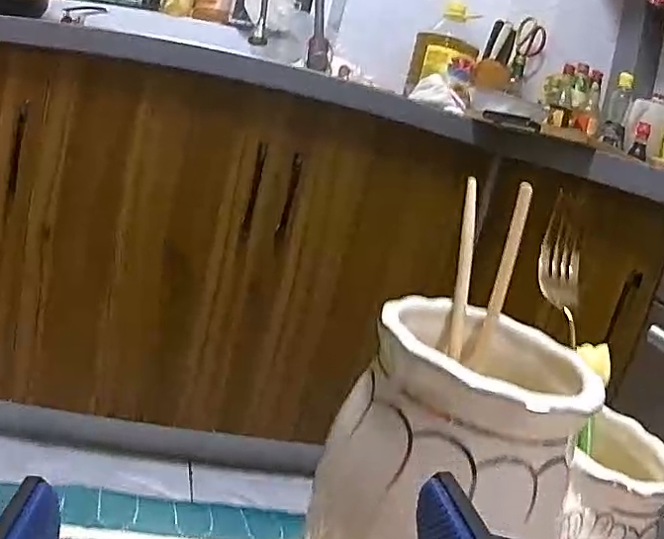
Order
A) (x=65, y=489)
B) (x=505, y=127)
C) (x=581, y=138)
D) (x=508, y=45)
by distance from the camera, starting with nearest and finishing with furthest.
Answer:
1. (x=65, y=489)
2. (x=581, y=138)
3. (x=505, y=127)
4. (x=508, y=45)

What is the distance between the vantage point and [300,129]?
3.344 ft

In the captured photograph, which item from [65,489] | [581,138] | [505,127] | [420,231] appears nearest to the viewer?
[65,489]

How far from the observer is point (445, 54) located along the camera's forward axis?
1455 millimetres

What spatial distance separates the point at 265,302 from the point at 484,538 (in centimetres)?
101.6

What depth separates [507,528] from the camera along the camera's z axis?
0.583 feet

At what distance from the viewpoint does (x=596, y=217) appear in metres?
0.841

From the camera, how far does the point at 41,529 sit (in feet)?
0.308

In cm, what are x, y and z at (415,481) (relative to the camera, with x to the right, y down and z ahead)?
(2.7, 6.5, 18.0)

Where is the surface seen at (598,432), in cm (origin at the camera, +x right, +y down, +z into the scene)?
(13.6, 7.7, 27.9)

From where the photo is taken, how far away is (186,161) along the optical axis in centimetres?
98.5

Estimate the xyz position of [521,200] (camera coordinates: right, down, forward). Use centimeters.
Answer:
(8.0, -3.0, 24.7)

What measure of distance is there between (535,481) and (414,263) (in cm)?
97.5

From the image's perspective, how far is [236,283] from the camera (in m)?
1.070

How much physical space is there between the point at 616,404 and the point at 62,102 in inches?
37.01

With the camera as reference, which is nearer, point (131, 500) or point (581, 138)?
point (131, 500)

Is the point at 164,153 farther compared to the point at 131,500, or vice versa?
the point at 164,153

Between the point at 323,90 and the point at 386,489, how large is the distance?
0.884 meters

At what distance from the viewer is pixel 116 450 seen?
3.669ft

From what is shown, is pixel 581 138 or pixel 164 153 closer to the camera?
pixel 581 138

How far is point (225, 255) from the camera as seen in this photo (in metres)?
1.049

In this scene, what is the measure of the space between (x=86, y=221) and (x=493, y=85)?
104.7cm

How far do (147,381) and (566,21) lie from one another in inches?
52.25
